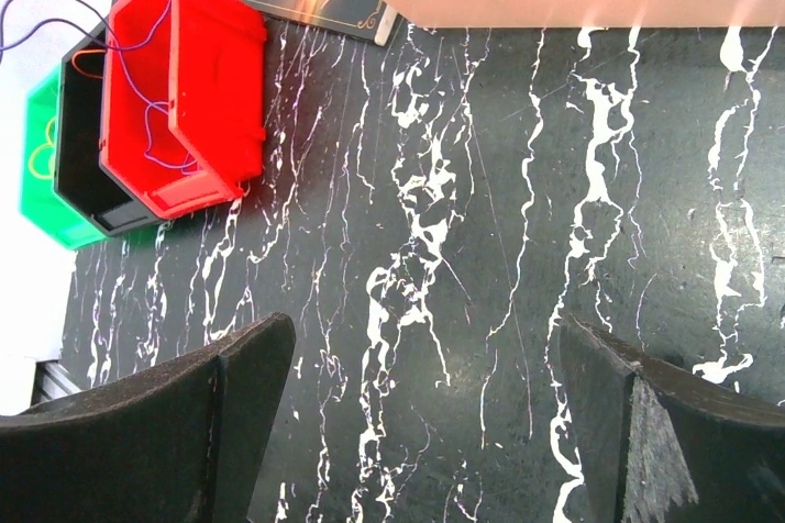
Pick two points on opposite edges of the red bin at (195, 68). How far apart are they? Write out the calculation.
True size ≈ 13.3 cm
Edges: (104, 108), (262, 110)
Apparent size = sqrt((262 - 104)^2 + (110 - 108)^2) = 158 px
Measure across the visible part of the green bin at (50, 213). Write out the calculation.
True size ≈ 17.9 cm
Edges: (28, 96), (69, 248)
Apparent size = sqrt((69 - 28)^2 + (248 - 96)^2) = 157 px
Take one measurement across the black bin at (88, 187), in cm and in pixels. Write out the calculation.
True size ≈ 18.2 cm
Edges: (64, 56), (115, 235)
Apparent size = sqrt((115 - 64)^2 + (235 - 56)^2) = 186 px
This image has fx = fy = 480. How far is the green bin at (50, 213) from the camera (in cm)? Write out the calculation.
Depth = focal length * true size / apparent size = 480 * 17.9 / 157 = 54.7 cm
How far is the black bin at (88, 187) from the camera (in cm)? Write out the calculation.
Depth = focal length * true size / apparent size = 480 * 18.2 / 186 = 47.0 cm
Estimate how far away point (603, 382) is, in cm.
10.9
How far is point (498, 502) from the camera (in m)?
0.249
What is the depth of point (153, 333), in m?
0.492
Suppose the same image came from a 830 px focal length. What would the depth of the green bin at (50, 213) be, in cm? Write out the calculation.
Depth = focal length * true size / apparent size = 830 * 17.9 / 157 = 94.6 cm
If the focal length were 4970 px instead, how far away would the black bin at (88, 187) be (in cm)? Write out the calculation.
Depth = focal length * true size / apparent size = 4970 * 18.2 / 186 = 486.3 cm
